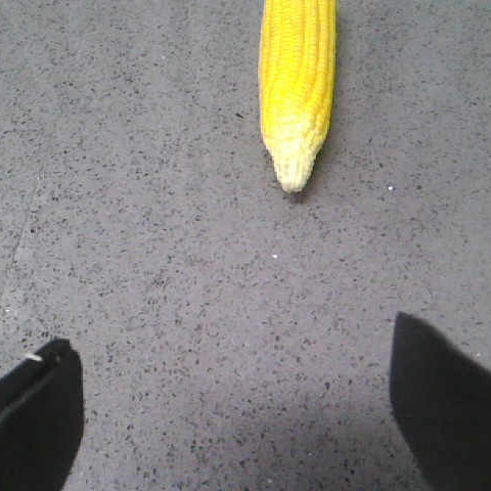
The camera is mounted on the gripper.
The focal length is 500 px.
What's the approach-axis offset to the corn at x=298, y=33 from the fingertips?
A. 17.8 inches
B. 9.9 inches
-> B. 9.9 inches
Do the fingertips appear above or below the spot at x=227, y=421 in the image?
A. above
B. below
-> A. above
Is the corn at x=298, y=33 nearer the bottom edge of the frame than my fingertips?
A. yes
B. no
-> B. no
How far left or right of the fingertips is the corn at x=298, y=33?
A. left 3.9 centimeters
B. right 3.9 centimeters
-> B. right 3.9 centimeters
